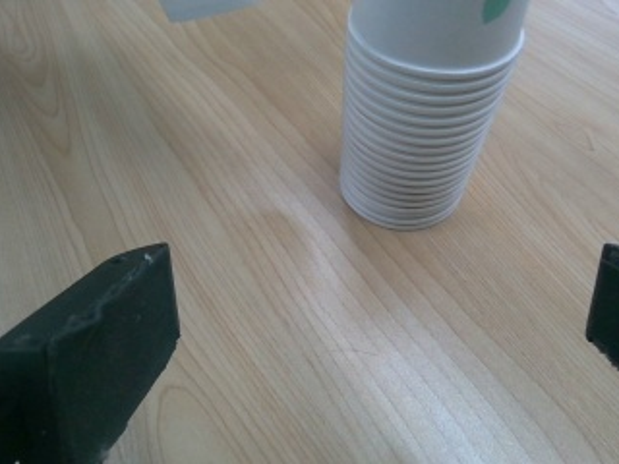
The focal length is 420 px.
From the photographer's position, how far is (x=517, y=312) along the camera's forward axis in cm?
19.8

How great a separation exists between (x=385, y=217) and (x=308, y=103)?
4.57 inches

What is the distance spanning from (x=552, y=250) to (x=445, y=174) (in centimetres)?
8.0

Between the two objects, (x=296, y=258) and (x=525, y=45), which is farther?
(x=525, y=45)

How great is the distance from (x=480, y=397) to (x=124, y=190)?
218 mm

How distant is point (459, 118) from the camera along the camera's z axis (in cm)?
16.6

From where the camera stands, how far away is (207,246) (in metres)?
0.23

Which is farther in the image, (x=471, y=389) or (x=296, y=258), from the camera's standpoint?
(x=296, y=258)

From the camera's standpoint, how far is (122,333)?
0.07m

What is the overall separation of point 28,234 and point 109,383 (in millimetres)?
209

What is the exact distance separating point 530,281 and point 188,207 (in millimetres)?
189

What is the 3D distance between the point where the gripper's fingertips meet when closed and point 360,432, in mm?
97

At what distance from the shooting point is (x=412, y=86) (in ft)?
0.51

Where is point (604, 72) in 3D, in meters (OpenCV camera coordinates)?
(0.229, -0.124, 0.307)

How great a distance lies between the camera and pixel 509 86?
300 mm

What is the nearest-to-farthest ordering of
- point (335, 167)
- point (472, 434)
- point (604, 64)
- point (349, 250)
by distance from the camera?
point (472, 434) → point (349, 250) → point (335, 167) → point (604, 64)

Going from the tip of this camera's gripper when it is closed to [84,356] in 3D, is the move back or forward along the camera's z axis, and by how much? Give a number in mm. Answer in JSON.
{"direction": "back", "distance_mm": 50}

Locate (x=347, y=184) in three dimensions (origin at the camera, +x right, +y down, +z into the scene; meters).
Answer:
(0.021, -0.026, 0.230)

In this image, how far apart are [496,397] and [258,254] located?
5.20 inches

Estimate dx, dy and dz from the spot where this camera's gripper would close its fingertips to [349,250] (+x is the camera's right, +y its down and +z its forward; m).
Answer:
(0.003, 0.003, 0.112)

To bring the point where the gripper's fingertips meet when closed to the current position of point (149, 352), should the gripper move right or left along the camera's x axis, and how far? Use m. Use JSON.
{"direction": "left", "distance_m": 0.046}

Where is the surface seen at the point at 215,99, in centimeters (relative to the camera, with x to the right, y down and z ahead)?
(-6.4, -9.2, 29.8)

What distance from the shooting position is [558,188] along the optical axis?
0.24 meters

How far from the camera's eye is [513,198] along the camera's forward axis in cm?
23.9

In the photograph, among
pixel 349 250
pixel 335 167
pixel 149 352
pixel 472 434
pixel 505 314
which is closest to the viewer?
pixel 149 352

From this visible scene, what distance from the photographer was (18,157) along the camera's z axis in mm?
272

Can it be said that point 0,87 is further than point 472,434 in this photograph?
Yes
